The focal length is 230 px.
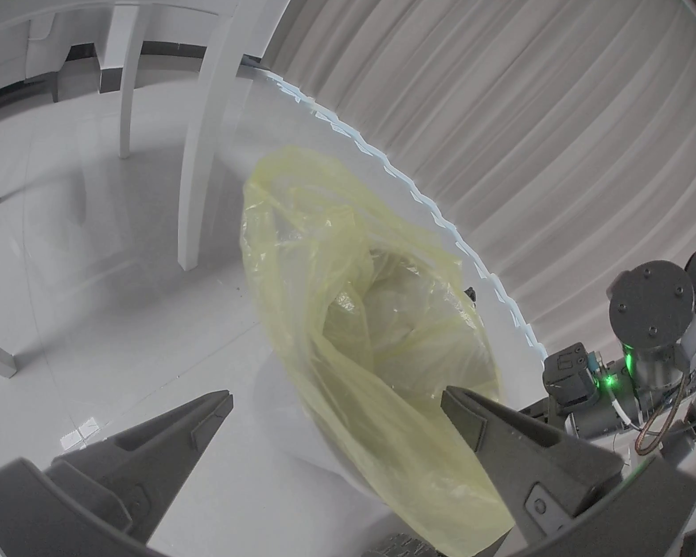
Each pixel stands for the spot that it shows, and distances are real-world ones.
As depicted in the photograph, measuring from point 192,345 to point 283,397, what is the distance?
0.514ft

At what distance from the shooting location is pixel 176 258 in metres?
0.33

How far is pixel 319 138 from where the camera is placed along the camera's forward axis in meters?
1.00

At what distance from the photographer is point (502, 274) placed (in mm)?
1172

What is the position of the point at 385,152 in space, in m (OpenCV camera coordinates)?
(0.234, -0.760, 1.285)

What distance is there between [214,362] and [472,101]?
1.47m

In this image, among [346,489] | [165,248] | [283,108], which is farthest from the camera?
[283,108]

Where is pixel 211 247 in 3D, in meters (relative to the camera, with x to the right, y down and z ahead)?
(-0.255, -0.060, 0.385)

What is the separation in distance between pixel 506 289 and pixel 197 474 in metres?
1.49

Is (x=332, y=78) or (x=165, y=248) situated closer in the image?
(x=165, y=248)

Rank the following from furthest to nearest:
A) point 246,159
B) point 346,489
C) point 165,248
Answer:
point 246,159 → point 165,248 → point 346,489

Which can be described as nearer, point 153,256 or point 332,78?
point 153,256

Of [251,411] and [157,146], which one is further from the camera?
[157,146]

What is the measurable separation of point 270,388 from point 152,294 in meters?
0.24

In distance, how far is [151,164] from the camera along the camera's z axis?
1.294ft

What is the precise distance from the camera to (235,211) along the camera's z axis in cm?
46.3

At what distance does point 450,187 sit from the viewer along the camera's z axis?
116.2 centimetres

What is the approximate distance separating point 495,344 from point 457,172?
87.9 cm

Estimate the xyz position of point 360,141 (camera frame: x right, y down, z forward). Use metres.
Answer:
(0.088, -0.853, 1.303)

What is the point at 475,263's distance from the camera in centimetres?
121.6

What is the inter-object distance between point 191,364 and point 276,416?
0.14 m

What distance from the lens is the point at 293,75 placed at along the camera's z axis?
1281mm

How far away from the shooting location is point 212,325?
0.31m
